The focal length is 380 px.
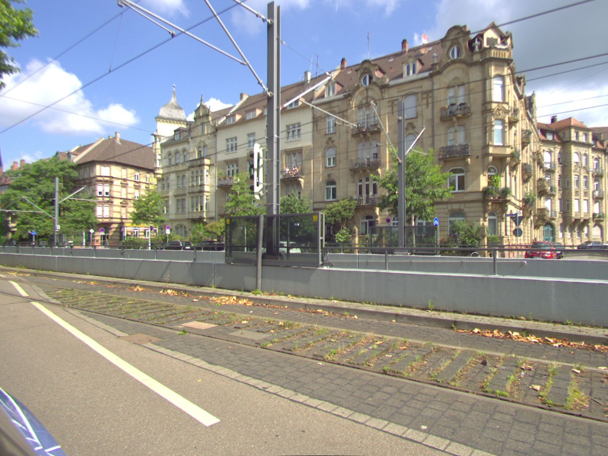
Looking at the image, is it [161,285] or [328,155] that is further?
[328,155]

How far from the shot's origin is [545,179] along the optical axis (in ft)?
157

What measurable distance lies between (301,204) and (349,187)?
5983 mm

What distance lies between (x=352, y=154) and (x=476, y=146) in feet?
39.7

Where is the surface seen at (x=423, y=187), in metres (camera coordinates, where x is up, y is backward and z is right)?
(2.52, -23.75, 7.65)

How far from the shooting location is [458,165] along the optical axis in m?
32.2

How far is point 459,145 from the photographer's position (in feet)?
104

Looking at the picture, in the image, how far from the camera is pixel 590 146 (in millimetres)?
59223

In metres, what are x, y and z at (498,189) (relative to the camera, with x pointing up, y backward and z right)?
(3.14, -30.79, 16.23)

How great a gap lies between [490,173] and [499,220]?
154 inches

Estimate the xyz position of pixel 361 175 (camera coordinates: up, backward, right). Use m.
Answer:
(5.08, -37.79, 5.86)

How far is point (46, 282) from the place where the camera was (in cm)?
1442

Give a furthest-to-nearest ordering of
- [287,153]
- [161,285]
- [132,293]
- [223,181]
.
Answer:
[223,181] > [287,153] > [161,285] > [132,293]

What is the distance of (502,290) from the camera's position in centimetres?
599

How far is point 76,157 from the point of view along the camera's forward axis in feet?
262

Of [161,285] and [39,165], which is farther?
[39,165]

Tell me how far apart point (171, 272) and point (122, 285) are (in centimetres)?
182

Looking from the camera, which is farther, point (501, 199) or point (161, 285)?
point (501, 199)

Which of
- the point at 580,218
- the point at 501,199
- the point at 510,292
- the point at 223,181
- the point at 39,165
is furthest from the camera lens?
the point at 39,165

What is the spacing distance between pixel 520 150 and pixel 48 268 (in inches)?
1623

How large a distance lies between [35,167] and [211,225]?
140 feet

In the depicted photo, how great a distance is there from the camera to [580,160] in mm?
58311

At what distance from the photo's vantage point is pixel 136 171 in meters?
77.7
